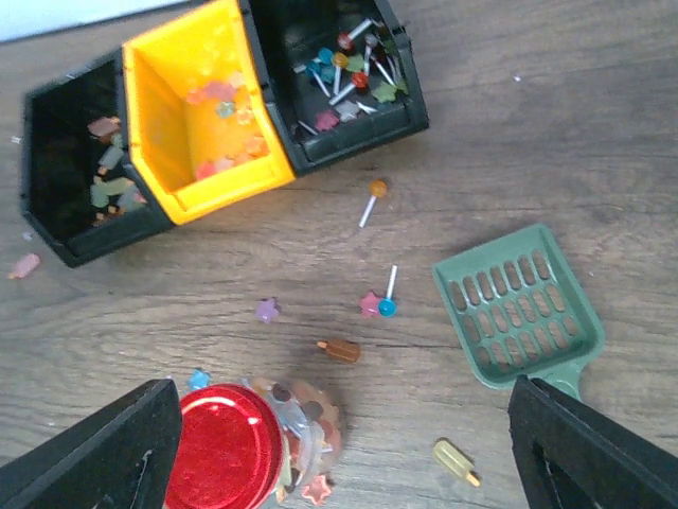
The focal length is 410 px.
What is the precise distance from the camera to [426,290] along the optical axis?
0.329 m

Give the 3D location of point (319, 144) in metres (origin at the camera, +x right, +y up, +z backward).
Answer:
(-0.015, 0.092, -0.346)

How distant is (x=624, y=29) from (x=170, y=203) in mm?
419

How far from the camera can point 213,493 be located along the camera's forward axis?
19.3 cm

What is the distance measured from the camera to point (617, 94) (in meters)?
0.334

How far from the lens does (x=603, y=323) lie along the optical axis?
28.8 centimetres

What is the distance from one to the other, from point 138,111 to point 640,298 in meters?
0.427

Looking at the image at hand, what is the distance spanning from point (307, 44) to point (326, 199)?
184 millimetres

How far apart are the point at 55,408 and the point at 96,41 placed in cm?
45.5

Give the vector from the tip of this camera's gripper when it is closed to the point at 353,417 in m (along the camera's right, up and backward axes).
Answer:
(0.011, -0.090, -0.220)

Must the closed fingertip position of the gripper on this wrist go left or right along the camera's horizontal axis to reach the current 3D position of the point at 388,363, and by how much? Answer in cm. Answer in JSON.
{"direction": "right", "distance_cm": 3.8}

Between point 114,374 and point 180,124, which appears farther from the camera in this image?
point 180,124

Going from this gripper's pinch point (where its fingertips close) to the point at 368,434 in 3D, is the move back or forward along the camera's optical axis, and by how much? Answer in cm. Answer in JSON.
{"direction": "forward", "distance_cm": 21.4}

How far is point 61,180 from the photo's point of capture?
417mm

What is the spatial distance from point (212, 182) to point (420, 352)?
0.224 m

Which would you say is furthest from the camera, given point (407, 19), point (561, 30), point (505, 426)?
point (407, 19)

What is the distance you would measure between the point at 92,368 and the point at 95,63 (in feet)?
0.975

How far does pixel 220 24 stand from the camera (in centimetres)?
39.2

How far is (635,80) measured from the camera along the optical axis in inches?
13.12

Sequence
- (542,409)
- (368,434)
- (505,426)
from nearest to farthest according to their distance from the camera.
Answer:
(542,409)
(505,426)
(368,434)

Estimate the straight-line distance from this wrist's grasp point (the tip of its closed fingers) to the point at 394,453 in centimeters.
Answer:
23.7

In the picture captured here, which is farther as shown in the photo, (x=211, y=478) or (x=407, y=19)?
(x=407, y=19)

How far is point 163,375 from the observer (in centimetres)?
36.9

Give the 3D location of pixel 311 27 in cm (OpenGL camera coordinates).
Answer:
(-2.6, 23.4, -42.3)

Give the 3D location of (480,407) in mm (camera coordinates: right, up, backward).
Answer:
(103, -110, -294)

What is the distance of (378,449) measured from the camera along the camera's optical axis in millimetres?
304

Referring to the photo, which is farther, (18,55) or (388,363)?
(18,55)
